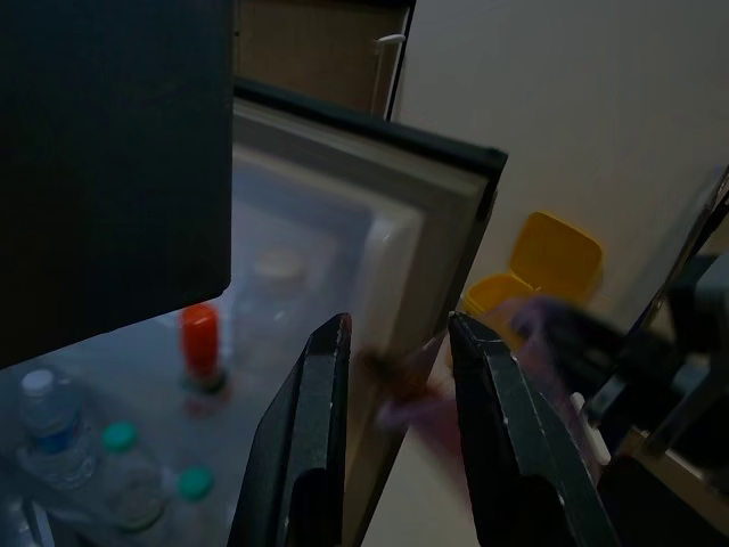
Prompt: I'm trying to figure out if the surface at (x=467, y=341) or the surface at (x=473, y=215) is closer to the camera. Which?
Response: the surface at (x=467, y=341)

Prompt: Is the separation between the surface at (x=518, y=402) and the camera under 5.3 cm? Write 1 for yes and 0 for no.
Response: 0

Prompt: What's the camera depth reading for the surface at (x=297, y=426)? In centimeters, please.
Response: 7.2 cm

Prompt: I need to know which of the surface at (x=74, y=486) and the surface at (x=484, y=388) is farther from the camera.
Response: the surface at (x=74, y=486)

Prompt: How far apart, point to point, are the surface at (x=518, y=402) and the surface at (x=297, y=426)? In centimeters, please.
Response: 3.6 cm

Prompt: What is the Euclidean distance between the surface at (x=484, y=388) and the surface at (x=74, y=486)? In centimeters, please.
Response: 51.6 cm

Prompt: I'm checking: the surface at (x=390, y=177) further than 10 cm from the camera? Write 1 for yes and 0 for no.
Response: 1

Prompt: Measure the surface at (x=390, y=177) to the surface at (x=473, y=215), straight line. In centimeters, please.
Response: 5.3 cm

